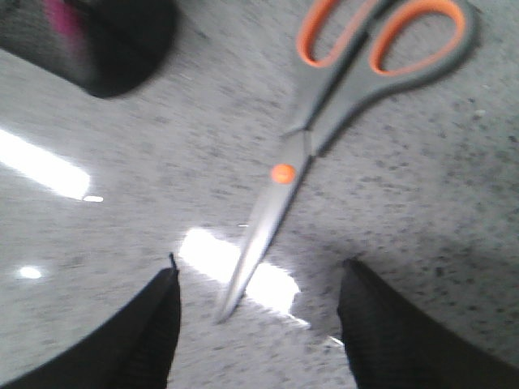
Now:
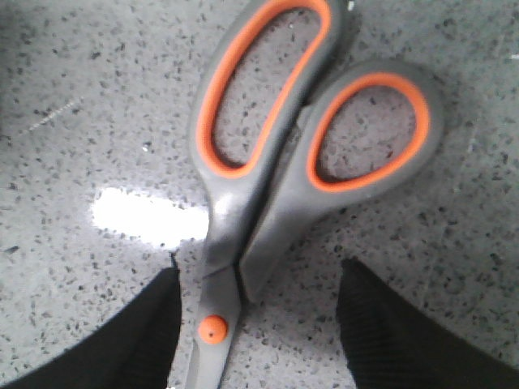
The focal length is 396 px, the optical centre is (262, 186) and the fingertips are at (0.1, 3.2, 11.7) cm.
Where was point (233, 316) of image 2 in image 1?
[299, 167]
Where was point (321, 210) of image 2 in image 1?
[376, 87]
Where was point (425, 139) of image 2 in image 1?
[459, 38]
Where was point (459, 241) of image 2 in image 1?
[483, 125]
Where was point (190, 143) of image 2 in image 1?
[292, 49]
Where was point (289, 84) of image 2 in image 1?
[368, 3]
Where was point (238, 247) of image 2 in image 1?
[310, 115]
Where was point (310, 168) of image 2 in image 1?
[373, 60]
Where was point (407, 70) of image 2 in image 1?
out of view
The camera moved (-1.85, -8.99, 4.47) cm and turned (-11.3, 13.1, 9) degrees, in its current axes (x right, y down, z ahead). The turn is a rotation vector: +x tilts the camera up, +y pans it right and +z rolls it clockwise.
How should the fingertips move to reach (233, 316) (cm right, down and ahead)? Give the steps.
Match in image 1: (299, 167)
Lens distortion: small
With the camera's turn undone = (299, 167) rotated by (11.3, -13.1, -9) degrees = (198, 88)
Disparity in y = 88 - 316 = -228 px
Pixels from centre = 88 - 186 = -98 px
Depth = (focal length · move down - pixels from centre · move ahead) / disparity = (396 · (-8.99) - (-98) · 4.47) / (-228) = (-3560.04 - (-438.06)) / (-228) = -3121.98 / (-228) = 13.7 cm
Right of the camera = (x - centre x) · depth / focal length = (233 - 262) · 13.7 / 396 = -1.0 cm
Down from the camera = (y - centre y) · depth / focal length = (316 - 186) · 13.7 / 396 = 4.5 cm
Offset = (right, down, depth) - fingertips = (-1.0, 4.5, 13.7) - (0.1, 3.2, 11.7) = (-1.1, 1.3, 2.0) cm
Is that point where the fingertips would close? no
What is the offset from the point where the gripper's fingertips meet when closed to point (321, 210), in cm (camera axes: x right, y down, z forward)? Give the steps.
Match in image 1: (376, 87)
Lens distortion: small
With the camera's turn undone = (376, 87) rotated by (11.3, -13.1, -9) degrees = (264, -7)
Disparity in y = -7 - 210 = -217 px
Pixels from centre = -7 - 186 = -193 px
Depth = (focal length · move down - pixels from centre · move ahead) / disparity = (396 · (-8.99) - (-193) · 4.47) / (-217) = (-3560.04 - (-862.71)) / (-217) = -2697.33 / (-217) = 12.4 cm
Right of the camera = (x - centre x) · depth / focal length = (321 - 262) · 12.4 / 396 = 1.8 cm
Down from the camera = (y - centre y) · depth / focal length = (210 - 186) · 12.4 / 396 = 0.8 cm
Offset = (right, down, depth) - fingertips = (1.8, 0.8, 12.4) - (0.1, 3.2, 11.7) = (1.7, -2.4, 0.7) cm
Is that point where the fingertips would close? no
